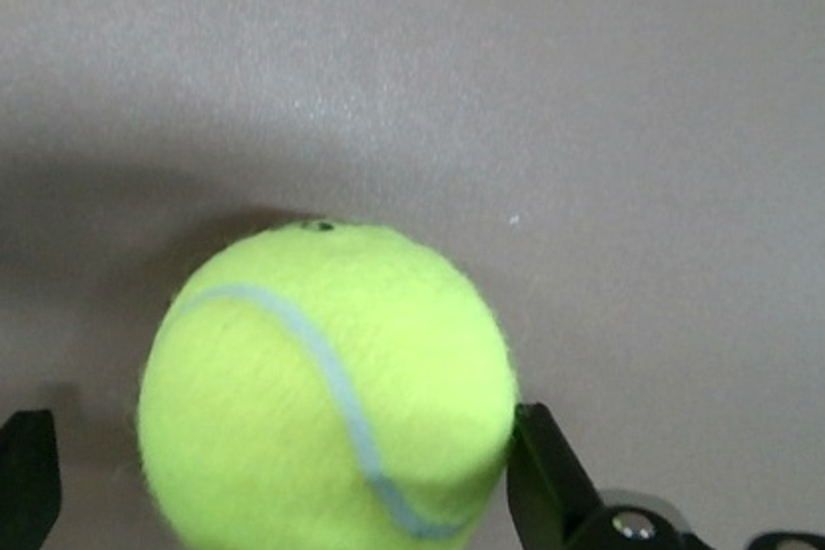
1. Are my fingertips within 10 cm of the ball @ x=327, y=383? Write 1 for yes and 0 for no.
1
